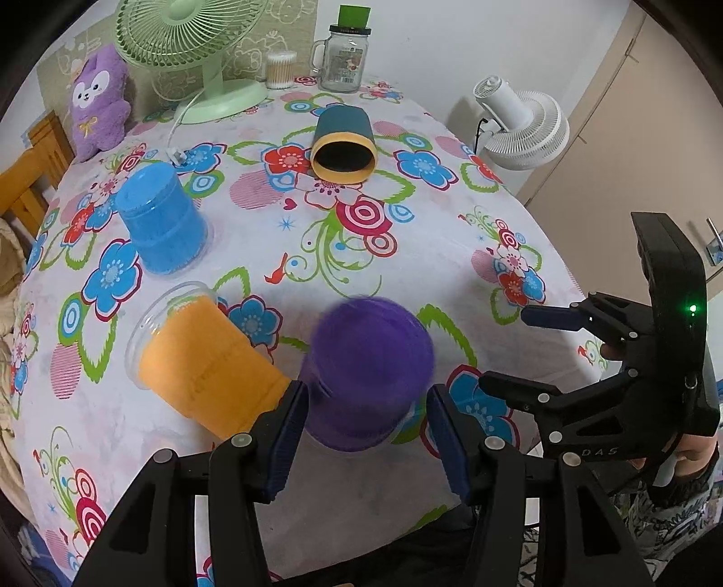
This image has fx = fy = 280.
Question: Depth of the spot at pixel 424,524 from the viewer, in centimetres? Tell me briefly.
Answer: The spot at pixel 424,524 appears at a camera distance of 14.9 cm.

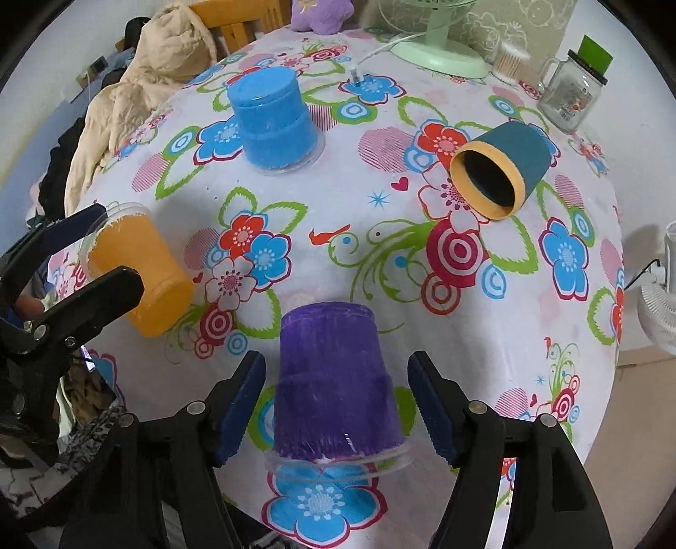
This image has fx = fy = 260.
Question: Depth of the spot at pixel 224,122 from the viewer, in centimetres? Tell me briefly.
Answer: The spot at pixel 224,122 appears at a camera distance of 23.8 cm.

